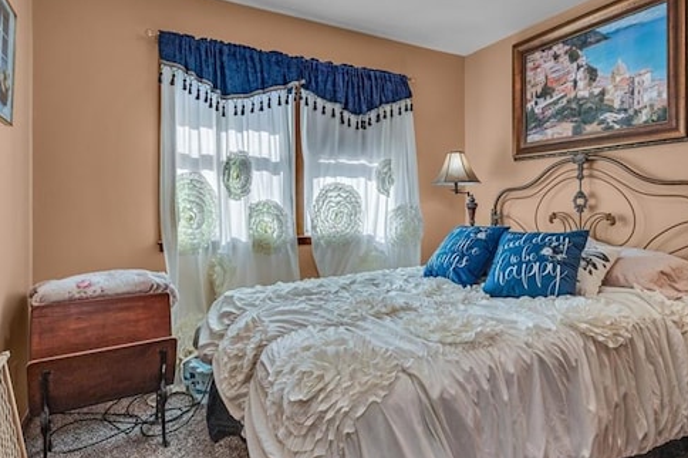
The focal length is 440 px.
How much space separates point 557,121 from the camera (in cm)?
292

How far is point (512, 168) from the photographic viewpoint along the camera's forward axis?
11.0 feet

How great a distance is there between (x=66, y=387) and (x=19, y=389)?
2.66ft

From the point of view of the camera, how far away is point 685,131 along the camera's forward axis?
7.20 ft

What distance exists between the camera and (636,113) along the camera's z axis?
2428mm

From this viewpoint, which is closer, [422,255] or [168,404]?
[168,404]

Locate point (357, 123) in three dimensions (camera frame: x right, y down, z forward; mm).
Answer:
(114, -830, 3383)

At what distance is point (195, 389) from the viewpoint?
2.65 metres

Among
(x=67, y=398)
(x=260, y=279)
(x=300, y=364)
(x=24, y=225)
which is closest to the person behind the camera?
(x=300, y=364)

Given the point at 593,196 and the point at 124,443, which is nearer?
the point at 124,443

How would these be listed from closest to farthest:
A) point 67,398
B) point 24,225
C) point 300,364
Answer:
point 300,364
point 67,398
point 24,225

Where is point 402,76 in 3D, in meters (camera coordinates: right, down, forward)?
(0.50, -1.27, 3.54)

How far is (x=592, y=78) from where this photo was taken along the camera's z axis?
267cm

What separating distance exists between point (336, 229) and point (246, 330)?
162cm

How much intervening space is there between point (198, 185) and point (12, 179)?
3.02ft

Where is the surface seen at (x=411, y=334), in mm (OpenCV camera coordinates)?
(247, 376, 1574)

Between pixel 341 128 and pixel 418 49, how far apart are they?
3.52 ft

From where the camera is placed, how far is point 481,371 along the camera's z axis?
1.34m

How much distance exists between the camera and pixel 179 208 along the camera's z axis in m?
2.83

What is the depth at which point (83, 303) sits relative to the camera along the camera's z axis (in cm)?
213

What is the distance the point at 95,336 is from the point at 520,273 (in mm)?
2017

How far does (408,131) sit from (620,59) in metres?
1.59

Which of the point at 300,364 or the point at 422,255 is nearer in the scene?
the point at 300,364
